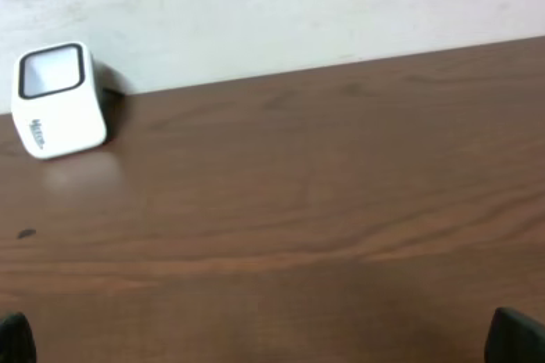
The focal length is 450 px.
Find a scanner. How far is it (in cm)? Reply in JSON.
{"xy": [63, 99], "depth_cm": 46.0}
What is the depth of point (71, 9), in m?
0.54
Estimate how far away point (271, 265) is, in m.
0.31
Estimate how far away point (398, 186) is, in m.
0.36
